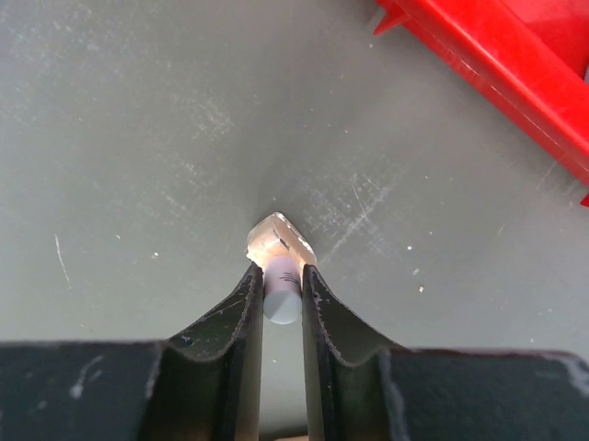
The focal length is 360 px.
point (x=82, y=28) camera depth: 15.9 centimeters
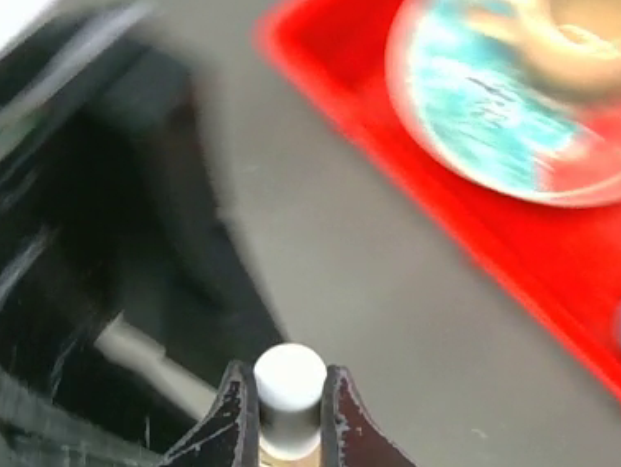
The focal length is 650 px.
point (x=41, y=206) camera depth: 11.8 centimeters
